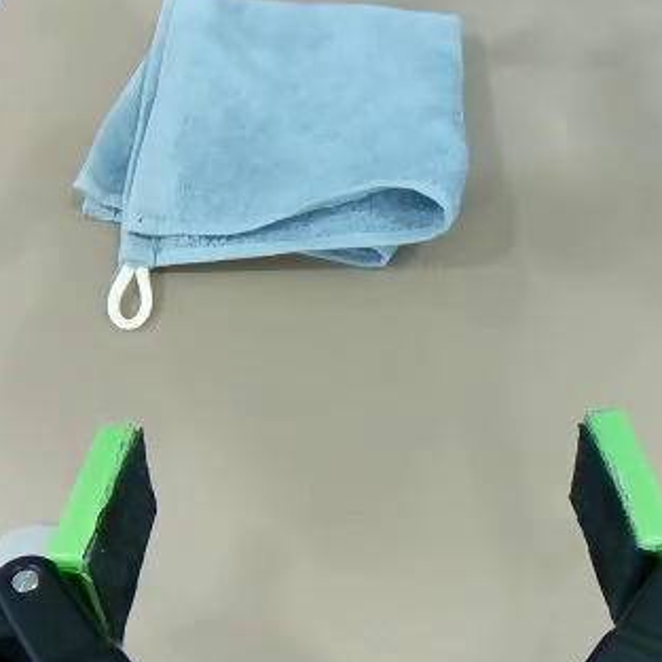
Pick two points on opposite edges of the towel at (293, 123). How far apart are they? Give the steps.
True size ≈ 21.8 cm
Endpoints: (77, 177), (463, 81)
Size in pixels = √((463 − 77)² + (177 − 81)²) = 398 px
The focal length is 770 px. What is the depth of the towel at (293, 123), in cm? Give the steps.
Depth = focal length × true size ÷ size in pixels = 770 × 21.8 ÷ 398 = 42.2 cm
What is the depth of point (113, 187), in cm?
39.6
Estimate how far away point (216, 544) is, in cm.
29.9
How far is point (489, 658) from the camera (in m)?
0.273
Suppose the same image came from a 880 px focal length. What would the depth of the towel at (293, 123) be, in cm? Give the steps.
Depth = focal length × true size ÷ size in pixels = 880 × 21.8 ÷ 398 = 48.2 cm
